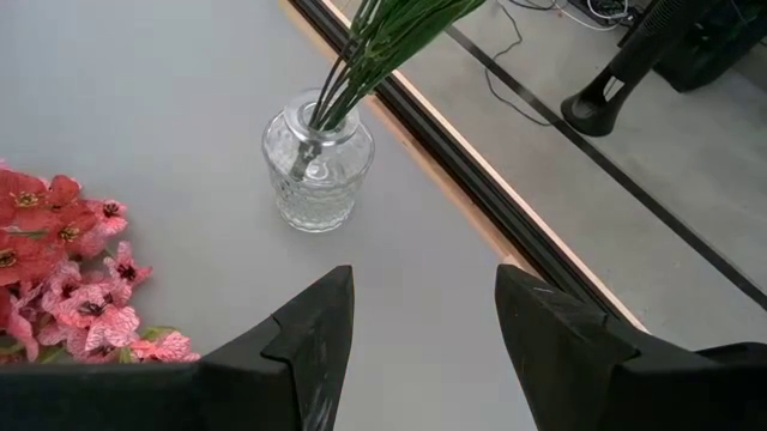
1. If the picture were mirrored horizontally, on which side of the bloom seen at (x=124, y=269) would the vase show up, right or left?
left
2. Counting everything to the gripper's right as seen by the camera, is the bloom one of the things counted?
no
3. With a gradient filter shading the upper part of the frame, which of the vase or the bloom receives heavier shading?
the vase
